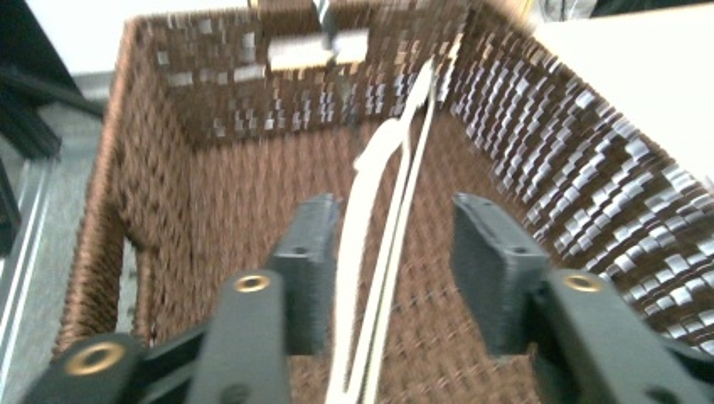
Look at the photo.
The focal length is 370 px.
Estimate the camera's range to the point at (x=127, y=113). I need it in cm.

19.2 cm

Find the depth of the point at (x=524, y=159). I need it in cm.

28.0 cm

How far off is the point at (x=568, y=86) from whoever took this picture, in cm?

22.5 cm

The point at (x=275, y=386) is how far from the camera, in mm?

49 mm

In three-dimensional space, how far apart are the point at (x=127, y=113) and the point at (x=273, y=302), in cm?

17.8 cm

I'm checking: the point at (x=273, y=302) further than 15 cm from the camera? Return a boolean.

False

